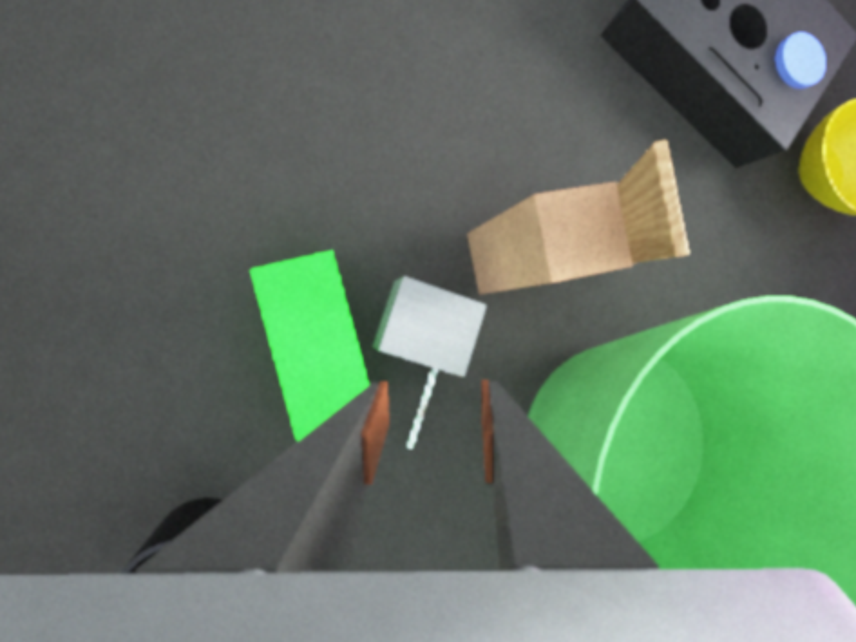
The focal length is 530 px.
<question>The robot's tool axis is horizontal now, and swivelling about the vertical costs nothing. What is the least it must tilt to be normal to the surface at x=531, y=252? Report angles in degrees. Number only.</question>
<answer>0</answer>
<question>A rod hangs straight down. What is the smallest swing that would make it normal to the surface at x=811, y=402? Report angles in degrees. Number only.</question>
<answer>79</answer>
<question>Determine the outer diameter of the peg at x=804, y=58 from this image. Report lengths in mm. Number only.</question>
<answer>44</answer>
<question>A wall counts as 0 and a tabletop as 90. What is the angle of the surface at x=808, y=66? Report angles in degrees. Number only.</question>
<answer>90</answer>
